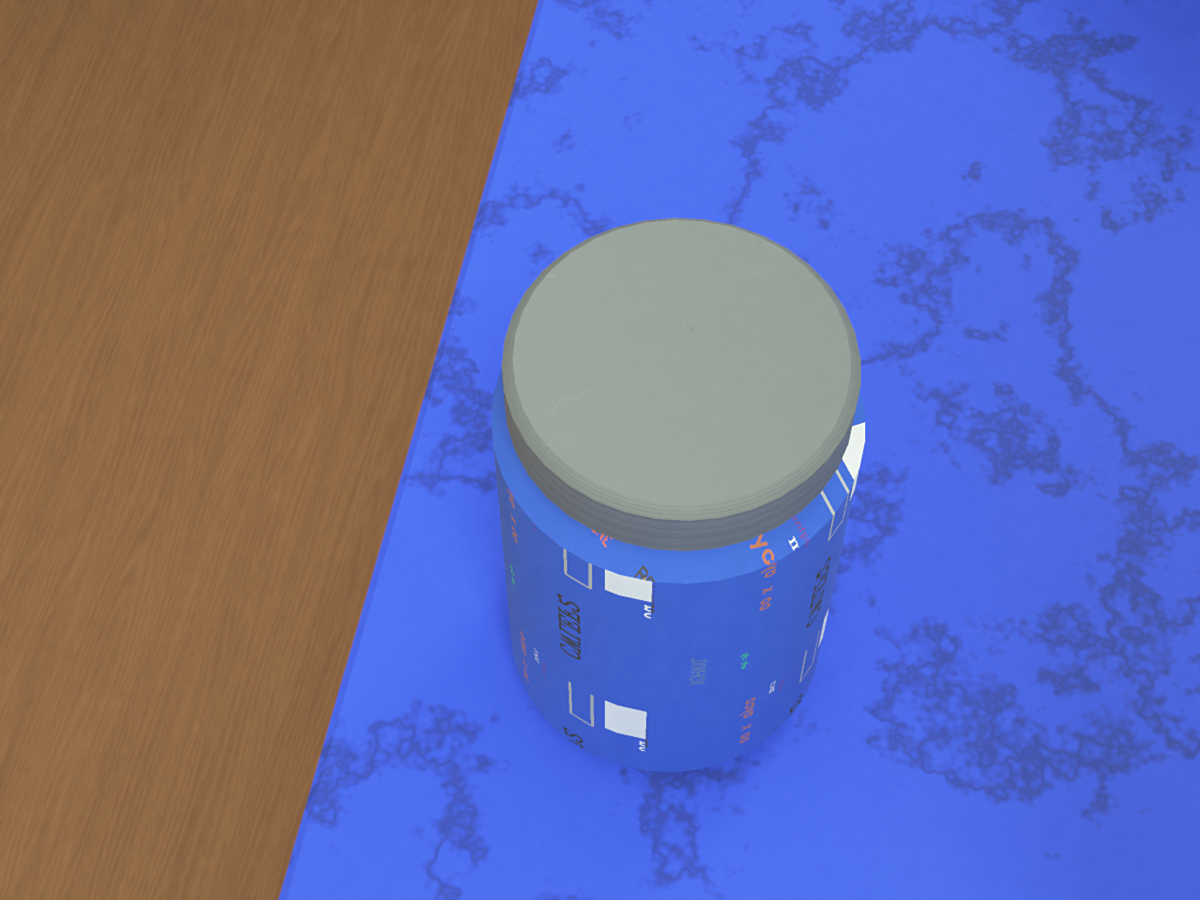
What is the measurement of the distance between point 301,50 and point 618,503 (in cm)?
150.3

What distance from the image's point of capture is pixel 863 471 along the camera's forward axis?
474 mm

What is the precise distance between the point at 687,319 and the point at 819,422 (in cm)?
3.0

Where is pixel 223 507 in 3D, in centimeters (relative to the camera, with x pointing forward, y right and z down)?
(154.8, -28.5, 4.4)

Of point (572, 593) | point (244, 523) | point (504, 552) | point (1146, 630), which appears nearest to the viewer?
point (572, 593)

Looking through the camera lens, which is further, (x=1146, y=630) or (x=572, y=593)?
(x=1146, y=630)

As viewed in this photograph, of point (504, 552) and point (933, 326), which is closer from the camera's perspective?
point (504, 552)

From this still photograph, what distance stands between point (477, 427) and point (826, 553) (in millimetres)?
130

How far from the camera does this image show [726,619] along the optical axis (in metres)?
0.369

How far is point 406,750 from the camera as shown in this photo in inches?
17.29

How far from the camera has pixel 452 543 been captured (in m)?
0.465

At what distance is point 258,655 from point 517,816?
1.082 meters

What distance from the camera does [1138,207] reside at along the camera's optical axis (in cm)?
51.2

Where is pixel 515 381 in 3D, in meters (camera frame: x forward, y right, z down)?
(0.351, -0.015, -0.012)

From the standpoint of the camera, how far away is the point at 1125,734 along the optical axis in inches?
17.35

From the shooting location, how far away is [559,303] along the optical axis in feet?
1.179

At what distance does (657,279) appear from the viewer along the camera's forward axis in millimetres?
362

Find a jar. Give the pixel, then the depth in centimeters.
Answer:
(674, 487), 34.0 centimeters
